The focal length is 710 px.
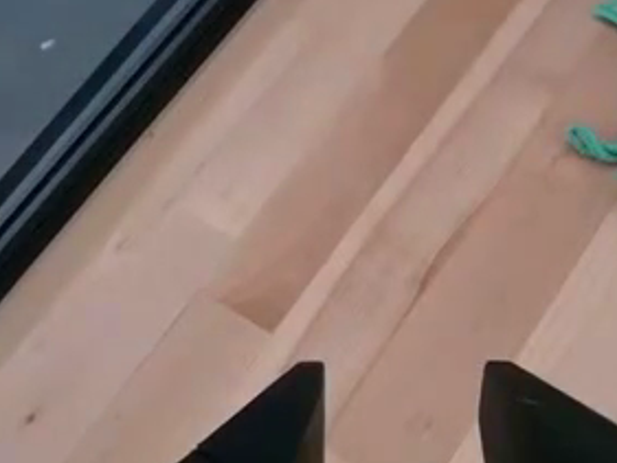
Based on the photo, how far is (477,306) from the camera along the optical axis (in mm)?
278

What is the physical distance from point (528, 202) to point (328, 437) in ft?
0.42

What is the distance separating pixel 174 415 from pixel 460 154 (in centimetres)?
16.9

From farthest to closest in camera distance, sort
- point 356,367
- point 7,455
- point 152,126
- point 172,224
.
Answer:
point 152,126
point 172,224
point 7,455
point 356,367

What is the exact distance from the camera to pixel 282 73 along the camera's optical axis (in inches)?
15.16

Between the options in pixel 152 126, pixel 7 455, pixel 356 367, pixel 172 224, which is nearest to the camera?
pixel 356 367

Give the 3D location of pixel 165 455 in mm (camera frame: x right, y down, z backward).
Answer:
(-59, 93, -292)

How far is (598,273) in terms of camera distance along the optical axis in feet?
0.88

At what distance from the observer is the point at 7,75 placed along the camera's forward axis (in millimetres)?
2039

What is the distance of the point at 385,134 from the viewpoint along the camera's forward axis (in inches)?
13.36

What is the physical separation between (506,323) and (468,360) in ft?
0.07

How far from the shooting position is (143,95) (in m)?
0.39

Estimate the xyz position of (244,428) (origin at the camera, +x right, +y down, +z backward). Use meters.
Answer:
(-0.007, 0.023, -0.082)

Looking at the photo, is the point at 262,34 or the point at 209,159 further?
the point at 262,34

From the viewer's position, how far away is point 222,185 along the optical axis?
14.12 inches

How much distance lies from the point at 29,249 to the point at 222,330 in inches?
4.95

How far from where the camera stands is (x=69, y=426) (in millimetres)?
316

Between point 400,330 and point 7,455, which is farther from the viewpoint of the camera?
point 7,455

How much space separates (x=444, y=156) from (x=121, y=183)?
172 mm

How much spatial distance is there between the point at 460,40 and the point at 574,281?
144 mm

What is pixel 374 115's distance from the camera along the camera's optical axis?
34.8 centimetres

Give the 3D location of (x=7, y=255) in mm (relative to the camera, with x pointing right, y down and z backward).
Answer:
(-153, 13, -367)

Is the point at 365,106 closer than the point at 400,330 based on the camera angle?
No
